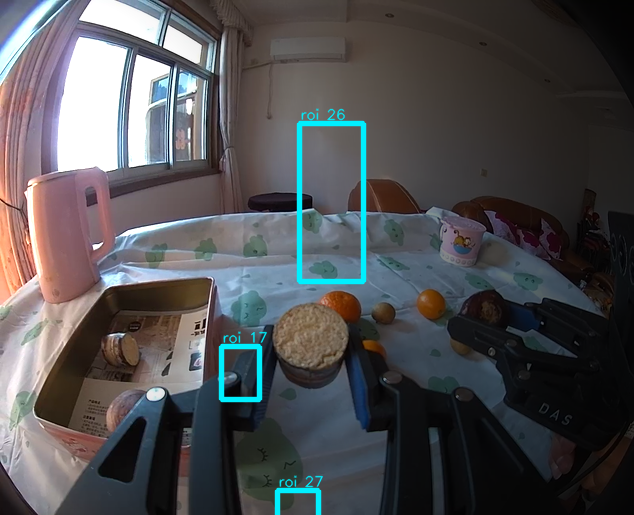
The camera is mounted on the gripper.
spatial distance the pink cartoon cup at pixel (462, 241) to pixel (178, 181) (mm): 1836
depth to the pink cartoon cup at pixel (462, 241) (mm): 404
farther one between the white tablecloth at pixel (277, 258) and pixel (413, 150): pixel (413, 150)
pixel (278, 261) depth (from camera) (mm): 405
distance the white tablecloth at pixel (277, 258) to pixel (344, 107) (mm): 2406
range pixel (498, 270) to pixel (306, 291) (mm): 390
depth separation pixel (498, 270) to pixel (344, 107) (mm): 1707
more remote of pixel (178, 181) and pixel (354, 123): pixel (354, 123)
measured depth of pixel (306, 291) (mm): 321
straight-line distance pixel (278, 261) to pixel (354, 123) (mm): 2369
